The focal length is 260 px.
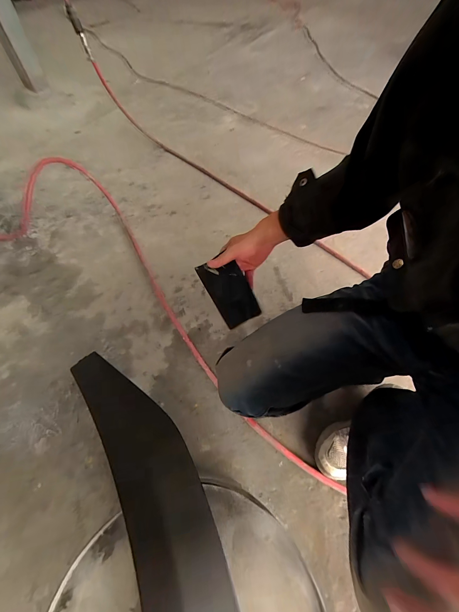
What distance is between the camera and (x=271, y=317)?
786mm

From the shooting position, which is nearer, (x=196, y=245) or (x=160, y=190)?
(x=196, y=245)

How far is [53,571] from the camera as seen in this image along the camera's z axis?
1.576 feet

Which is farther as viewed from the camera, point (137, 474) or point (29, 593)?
point (29, 593)

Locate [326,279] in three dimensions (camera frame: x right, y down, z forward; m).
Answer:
(0.323, -0.089, 0.857)

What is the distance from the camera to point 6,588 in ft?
1.544

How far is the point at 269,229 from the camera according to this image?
1.586ft

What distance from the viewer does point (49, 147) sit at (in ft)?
3.724

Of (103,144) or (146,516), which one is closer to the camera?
(146,516)

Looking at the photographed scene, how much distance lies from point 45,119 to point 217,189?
33.16 inches

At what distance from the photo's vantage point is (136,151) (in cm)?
112.5

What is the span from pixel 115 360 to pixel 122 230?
475mm

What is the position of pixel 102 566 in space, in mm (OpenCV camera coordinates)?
(-126, 260, 258)

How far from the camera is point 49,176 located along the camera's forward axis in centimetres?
107.6

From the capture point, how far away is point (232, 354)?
469mm

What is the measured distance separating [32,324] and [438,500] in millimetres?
905

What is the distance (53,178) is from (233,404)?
3.959ft

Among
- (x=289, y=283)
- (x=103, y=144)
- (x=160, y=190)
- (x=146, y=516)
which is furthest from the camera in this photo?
(x=103, y=144)

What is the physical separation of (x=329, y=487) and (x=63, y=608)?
516mm

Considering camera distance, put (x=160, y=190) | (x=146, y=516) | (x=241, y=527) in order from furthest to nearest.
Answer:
(x=160, y=190), (x=241, y=527), (x=146, y=516)

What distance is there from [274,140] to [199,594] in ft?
4.883

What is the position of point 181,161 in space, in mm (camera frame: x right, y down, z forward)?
(-211, -638, 1145)

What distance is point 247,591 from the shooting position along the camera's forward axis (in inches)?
9.86
